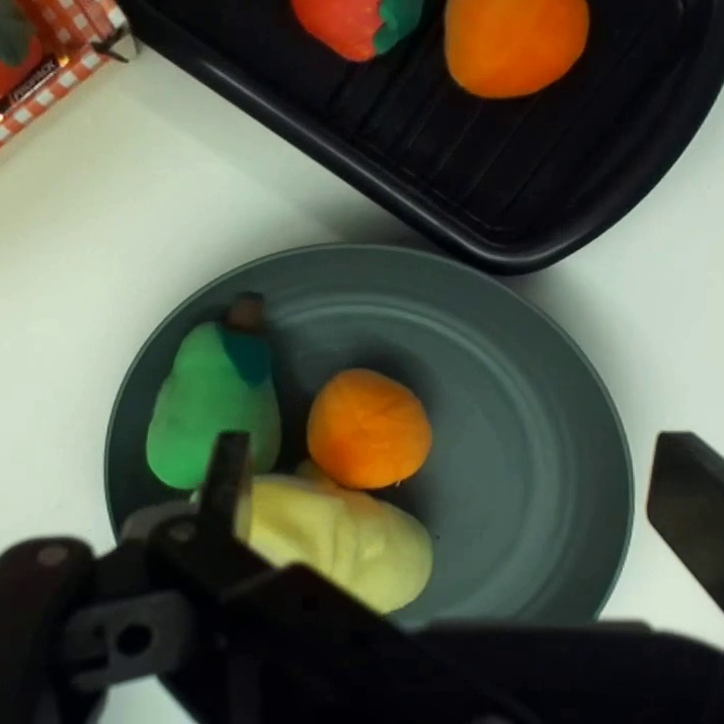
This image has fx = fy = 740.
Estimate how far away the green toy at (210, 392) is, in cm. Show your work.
Physical size ≈ 5.2 cm
Endpoints: (157, 400), (272, 384)
Size in the image = √((272 - 157)² + (400 - 384)²) = 116 px
Depth = focal length × physical size / size in the image = 740 × 5.2 / 116 = 33.2 cm
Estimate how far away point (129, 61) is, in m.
0.341
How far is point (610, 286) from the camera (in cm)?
33.7
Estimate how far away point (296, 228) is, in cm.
35.3
